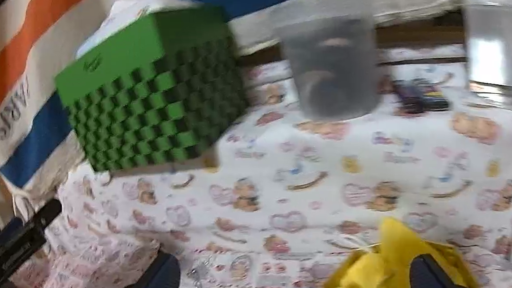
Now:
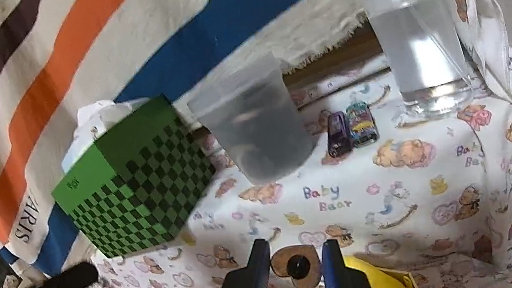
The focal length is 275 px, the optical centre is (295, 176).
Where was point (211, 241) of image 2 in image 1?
[239, 171]
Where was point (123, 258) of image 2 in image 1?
[111, 177]
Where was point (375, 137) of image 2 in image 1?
[448, 106]
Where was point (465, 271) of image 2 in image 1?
[487, 263]
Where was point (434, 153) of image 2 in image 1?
[500, 134]
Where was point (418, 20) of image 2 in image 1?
[506, 24]
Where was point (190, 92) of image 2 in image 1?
[260, 12]
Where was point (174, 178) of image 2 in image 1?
[214, 91]
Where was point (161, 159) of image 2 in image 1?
[207, 65]
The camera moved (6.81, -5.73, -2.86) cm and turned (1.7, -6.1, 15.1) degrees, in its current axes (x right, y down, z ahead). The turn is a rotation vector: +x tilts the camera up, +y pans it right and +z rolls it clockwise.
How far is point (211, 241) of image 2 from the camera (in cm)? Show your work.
In image 1: (239, 171)
Lens distortion: too large to triangulate
Depth by eye: about 28.7 cm
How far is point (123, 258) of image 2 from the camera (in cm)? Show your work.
In image 1: (111, 177)
Lens distortion: too large to triangulate
Depth by eye: about 34.7 cm
